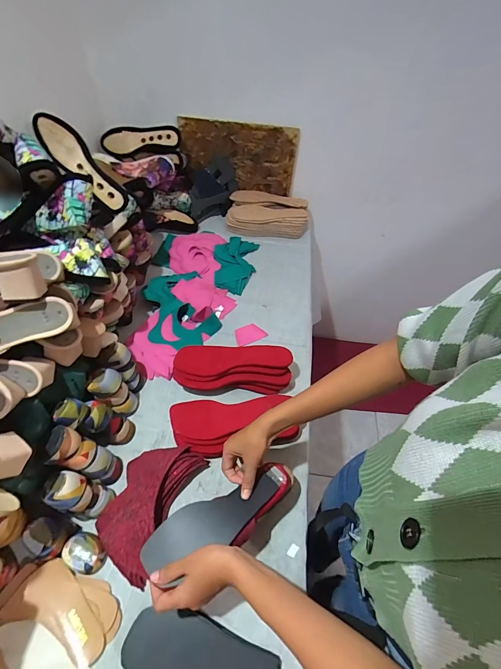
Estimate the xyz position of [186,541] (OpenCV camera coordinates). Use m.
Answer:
(-0.089, 0.290, 0.448)

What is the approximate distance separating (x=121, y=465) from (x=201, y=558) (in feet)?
0.918

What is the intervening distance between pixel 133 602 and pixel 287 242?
0.930 m

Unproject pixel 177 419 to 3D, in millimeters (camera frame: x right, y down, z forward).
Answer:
(-138, 161, 608)

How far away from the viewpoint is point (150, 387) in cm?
71.9

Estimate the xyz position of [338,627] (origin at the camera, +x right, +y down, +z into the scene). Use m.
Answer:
(0.090, 0.301, 0.329)

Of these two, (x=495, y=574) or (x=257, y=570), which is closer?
(x=495, y=574)

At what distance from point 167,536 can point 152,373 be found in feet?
1.160

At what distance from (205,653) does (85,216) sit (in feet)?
2.396

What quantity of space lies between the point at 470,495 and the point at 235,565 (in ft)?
0.979

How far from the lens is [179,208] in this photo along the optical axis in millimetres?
1016

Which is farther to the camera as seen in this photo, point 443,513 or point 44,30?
point 44,30

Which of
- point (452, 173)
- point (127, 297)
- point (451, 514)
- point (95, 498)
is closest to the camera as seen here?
point (451, 514)

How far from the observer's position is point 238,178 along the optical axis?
1.062m

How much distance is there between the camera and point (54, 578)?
0.497 metres

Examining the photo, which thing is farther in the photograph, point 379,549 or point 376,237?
point 376,237

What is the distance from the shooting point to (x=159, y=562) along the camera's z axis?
431mm

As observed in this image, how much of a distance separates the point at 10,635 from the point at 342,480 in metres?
0.556

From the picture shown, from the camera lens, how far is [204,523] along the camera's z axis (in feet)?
1.524

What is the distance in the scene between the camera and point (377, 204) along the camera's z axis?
1016mm

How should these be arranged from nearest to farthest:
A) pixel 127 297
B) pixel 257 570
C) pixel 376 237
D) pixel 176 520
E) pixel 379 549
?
1. pixel 379 549
2. pixel 257 570
3. pixel 176 520
4. pixel 127 297
5. pixel 376 237

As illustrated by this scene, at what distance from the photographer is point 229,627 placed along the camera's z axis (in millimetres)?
475

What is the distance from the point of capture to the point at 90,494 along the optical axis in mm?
538
